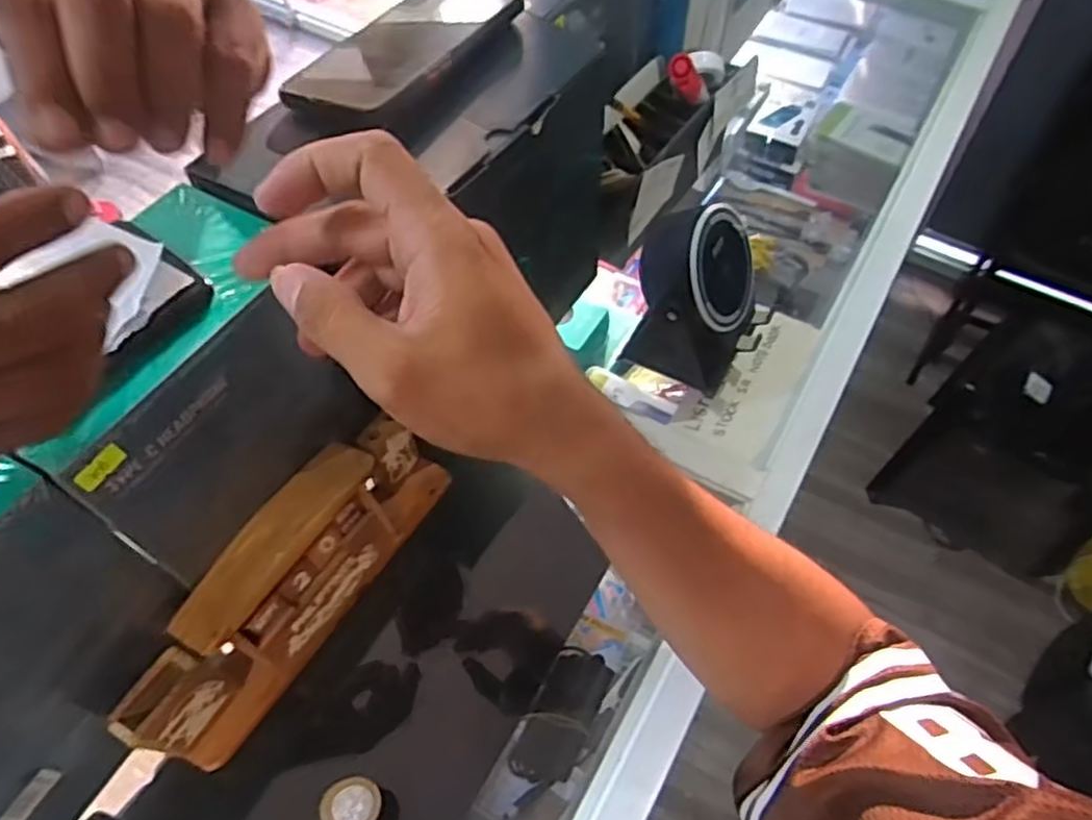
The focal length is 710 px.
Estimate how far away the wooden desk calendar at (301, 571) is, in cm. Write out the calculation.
Endpoints: (408, 430), (150, 751)
Actual span ≈ 25.2 cm
Span in the image = √((408 − 150)² + (751 − 430)²) = 412 px
Distance from the camera = focal length × actual span / span in the image = 710 × 25.2 / 412 = 43.4 cm
